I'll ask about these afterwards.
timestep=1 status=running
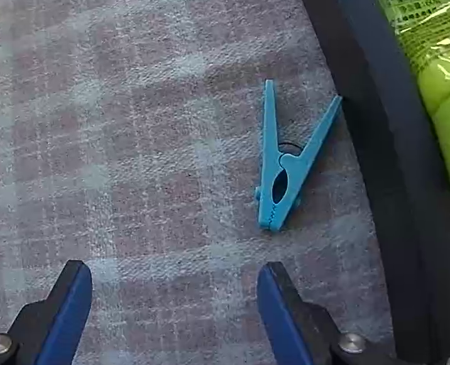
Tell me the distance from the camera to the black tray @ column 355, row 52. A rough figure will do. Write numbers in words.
One hundred four millimetres.
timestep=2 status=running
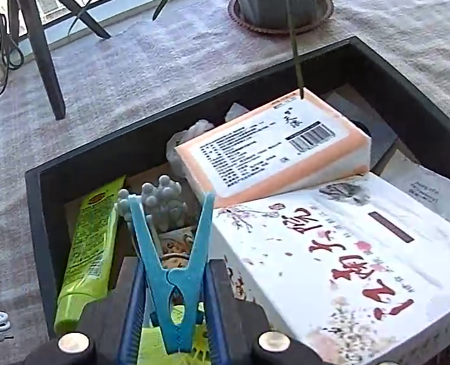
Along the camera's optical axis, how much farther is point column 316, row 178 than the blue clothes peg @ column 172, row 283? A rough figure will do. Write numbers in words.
One hundred fourteen millimetres.
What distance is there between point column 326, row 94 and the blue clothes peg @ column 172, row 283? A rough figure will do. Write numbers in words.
Two hundred eighty-eight millimetres.
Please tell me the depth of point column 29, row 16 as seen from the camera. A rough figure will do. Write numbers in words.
Three hundred thirty-four millimetres.
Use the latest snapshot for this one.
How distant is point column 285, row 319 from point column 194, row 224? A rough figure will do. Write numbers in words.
One hundred forty-eight millimetres.
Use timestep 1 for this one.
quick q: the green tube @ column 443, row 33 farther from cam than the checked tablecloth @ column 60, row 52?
No.
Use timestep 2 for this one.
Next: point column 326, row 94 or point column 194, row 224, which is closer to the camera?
Point column 194, row 224.
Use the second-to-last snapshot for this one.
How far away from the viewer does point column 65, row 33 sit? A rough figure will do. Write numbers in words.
One hundred sixty-five millimetres.
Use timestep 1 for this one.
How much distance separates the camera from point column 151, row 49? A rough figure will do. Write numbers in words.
One hundred fifty-seven millimetres.
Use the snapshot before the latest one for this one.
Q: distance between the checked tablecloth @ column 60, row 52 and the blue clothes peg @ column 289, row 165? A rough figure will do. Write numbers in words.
One hundred nineteen millimetres.
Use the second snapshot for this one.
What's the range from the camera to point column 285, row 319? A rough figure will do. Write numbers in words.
One hundred thirty-eight millimetres.
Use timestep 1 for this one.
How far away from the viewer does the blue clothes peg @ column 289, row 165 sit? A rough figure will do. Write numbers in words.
One hundred thirty millimetres.
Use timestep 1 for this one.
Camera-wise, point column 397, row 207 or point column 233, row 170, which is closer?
Point column 397, row 207.
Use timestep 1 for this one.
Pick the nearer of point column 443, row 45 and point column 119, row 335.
Point column 443, row 45.
